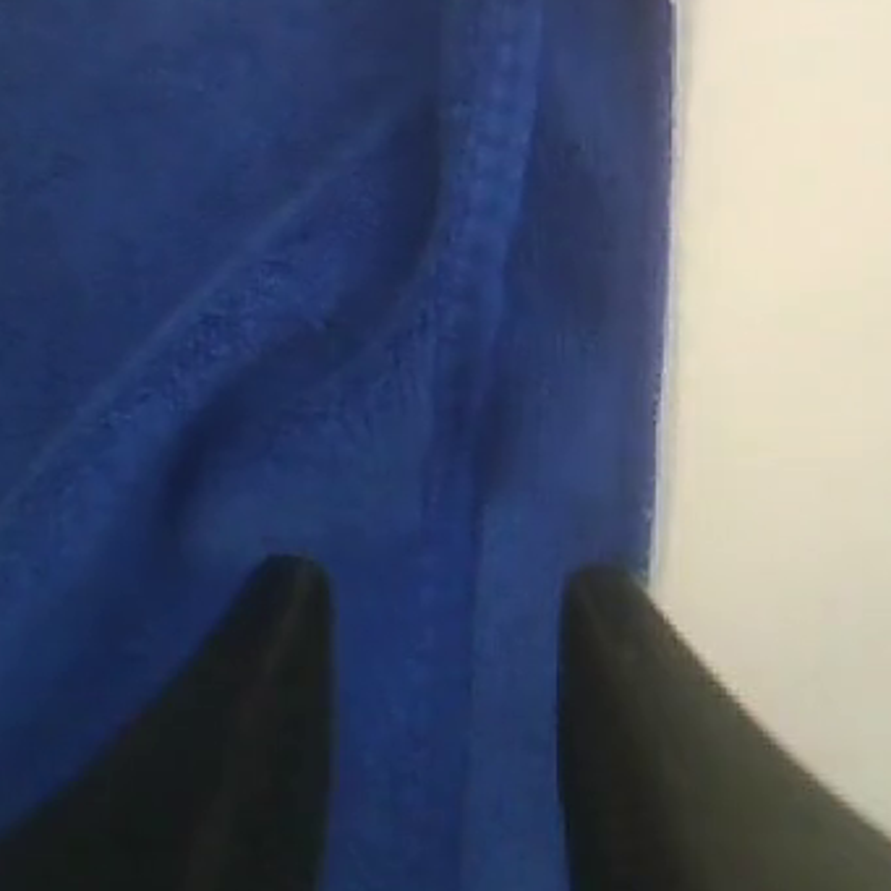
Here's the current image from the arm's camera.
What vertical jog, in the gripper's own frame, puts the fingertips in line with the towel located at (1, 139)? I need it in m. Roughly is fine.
It's 0.03 m up.
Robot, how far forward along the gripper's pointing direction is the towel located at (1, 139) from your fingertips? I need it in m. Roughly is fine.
0.08 m forward.
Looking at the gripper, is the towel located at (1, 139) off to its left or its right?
Looks like left.
